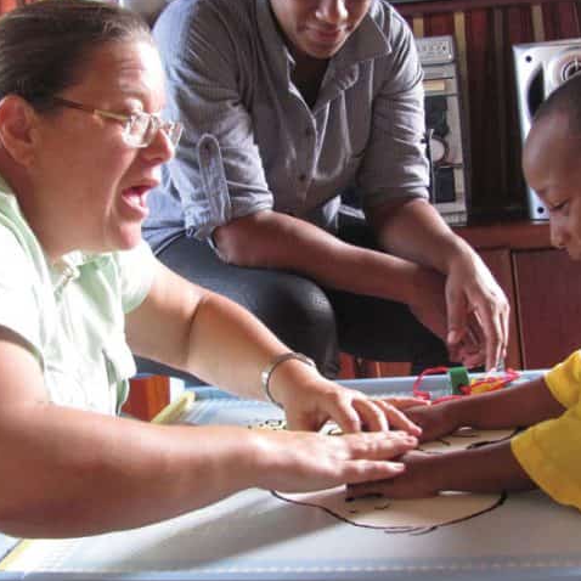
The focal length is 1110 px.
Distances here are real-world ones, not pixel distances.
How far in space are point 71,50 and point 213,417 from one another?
491mm

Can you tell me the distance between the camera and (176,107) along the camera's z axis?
5.95 ft

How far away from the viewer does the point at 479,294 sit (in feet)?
5.53

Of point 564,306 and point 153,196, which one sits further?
point 564,306

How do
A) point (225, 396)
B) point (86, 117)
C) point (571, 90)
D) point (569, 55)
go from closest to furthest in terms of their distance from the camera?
point (86, 117) < point (571, 90) < point (225, 396) < point (569, 55)

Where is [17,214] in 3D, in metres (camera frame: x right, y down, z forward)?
(-0.24, -0.07, 0.99)

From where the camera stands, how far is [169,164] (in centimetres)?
186

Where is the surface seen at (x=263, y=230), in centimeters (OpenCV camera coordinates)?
(-4, -10, 178)

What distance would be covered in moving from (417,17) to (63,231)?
1937mm

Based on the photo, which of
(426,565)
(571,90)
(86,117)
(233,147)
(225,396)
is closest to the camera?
(426,565)

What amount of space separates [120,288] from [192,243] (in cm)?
59

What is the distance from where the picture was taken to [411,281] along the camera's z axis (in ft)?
5.84

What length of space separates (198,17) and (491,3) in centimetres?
114

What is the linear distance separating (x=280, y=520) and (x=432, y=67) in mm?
1885

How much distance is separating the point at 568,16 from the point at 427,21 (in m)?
0.35

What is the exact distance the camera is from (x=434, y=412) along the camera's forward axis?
1.18 metres

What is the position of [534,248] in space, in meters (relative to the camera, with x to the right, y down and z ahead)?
(0.57, -0.10, 2.60)

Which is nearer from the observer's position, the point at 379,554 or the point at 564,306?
the point at 379,554

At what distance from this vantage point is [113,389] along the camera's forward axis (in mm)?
1232

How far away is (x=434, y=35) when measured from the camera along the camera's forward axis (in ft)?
9.14

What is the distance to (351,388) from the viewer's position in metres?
1.41

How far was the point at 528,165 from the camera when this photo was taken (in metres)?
1.22

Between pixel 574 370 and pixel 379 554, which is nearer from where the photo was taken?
pixel 379 554
